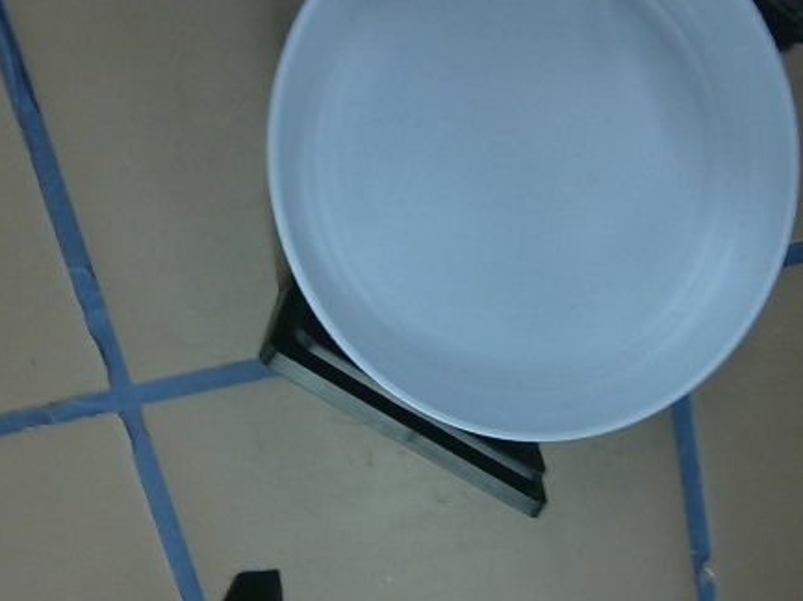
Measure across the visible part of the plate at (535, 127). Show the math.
Physical size ≈ 18.7 cm
Edges: (269, 156), (796, 156)
Apparent size = 796 - 269 = 527 px
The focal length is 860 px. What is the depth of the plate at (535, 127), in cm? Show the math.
Depth = focal length * physical size / apparent size = 860 * 18.7 / 527 = 30.5 cm
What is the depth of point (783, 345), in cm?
40.4
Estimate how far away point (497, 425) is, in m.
0.308
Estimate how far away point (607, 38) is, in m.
0.326
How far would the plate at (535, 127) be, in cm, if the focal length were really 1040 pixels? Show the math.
Depth = focal length * physical size / apparent size = 1040 * 18.7 / 527 = 36.9 cm
